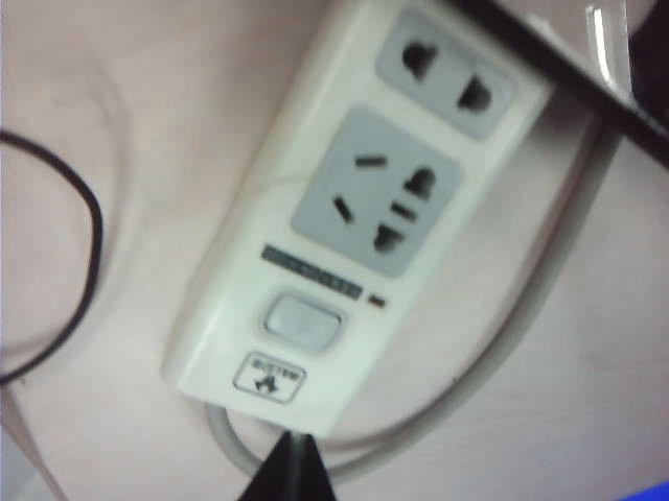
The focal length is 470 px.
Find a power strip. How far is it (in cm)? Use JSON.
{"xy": [402, 119], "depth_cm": 11.4}
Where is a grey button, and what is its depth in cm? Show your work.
Pixel: (296, 320)
Endpoints: (270, 310), (335, 337)
Size in the image = √((335 − 270)² + (337 − 310)²) = 70 px
True size ≈ 2.0 cm
Distance = focal length × true size ÷ size in the image = 470 × 2.0 ÷ 70 = 13.4 cm
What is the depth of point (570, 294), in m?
0.185
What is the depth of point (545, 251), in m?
0.175
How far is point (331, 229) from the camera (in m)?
0.121
